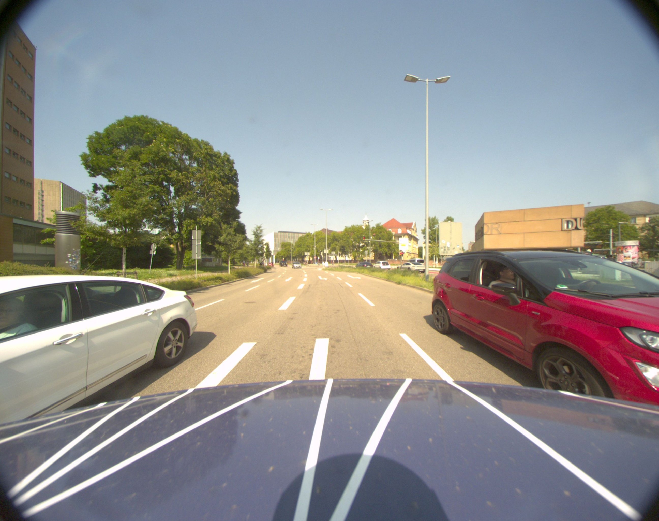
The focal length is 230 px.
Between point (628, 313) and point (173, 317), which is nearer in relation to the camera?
point (628, 313)

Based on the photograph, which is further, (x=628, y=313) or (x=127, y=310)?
(x=127, y=310)

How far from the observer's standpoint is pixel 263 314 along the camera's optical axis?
7555 millimetres

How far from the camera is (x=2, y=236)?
1699 cm

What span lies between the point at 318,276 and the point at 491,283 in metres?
21.1

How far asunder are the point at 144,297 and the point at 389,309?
257 inches

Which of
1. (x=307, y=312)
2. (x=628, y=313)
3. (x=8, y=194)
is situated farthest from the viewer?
(x=8, y=194)

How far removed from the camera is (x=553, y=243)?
2655 cm

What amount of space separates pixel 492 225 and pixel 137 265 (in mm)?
50560

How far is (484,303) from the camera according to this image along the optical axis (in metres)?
3.31

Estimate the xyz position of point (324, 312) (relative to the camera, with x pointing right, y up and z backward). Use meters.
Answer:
(-0.20, -1.61, -7.56)

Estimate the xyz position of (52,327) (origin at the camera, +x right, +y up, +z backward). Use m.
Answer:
(-2.62, -0.61, -2.18)

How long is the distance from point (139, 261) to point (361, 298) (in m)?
38.6

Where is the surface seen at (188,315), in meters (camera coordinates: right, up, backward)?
(-2.44, -0.89, -3.96)

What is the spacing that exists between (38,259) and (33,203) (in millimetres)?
32046

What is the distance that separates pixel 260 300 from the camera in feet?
34.1

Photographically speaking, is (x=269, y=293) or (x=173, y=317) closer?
(x=173, y=317)

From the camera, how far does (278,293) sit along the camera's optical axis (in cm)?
1240

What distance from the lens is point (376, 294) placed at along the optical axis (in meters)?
11.0

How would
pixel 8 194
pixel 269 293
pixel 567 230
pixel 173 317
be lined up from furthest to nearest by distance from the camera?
1. pixel 8 194
2. pixel 567 230
3. pixel 269 293
4. pixel 173 317

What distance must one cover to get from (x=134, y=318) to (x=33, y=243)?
29451 mm

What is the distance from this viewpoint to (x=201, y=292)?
13825 millimetres

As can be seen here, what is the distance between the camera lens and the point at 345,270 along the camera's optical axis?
103 feet
